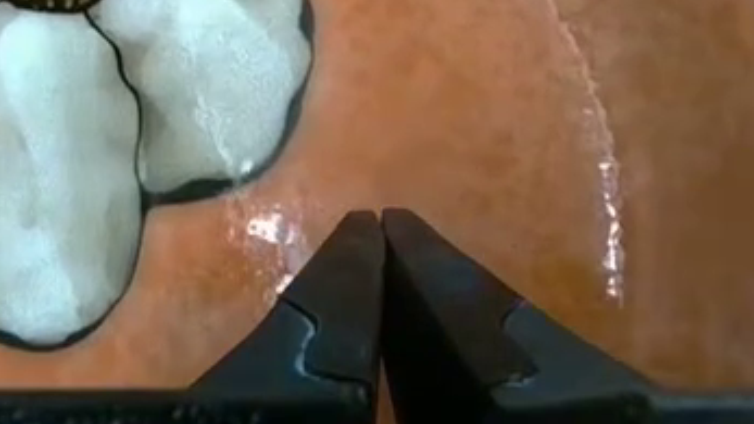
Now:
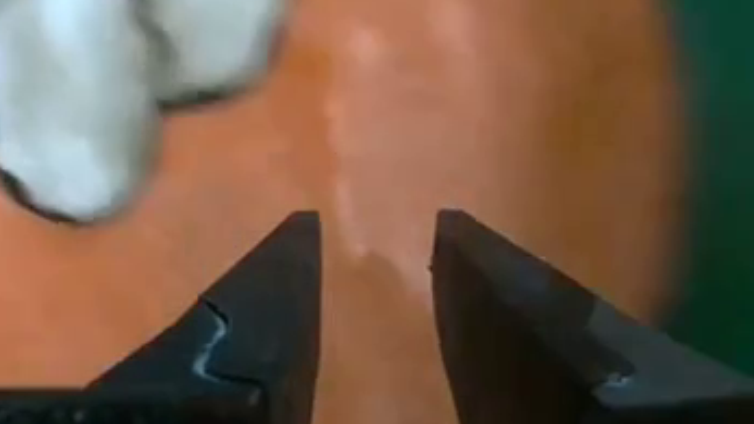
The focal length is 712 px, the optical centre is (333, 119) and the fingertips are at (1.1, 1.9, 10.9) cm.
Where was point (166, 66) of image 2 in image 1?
[150, 142]
